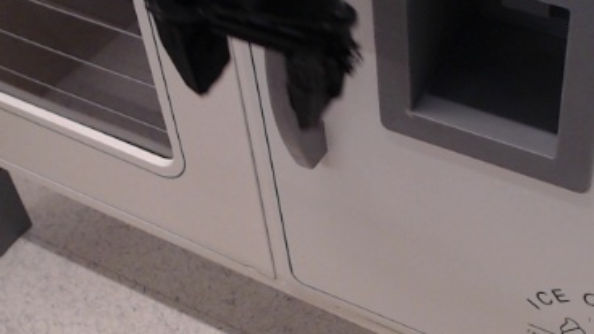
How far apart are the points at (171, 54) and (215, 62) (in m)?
0.027
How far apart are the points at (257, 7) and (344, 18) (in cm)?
3.4
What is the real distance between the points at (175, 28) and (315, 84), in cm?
6.5
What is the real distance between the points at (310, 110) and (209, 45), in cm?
6.1
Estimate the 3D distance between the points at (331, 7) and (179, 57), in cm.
8.2
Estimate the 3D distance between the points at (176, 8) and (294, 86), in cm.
6.0
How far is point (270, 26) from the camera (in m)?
0.405
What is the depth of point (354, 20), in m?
0.380
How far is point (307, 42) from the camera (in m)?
0.393
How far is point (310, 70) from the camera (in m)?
0.392
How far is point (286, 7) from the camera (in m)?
0.386
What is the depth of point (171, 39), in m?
0.418
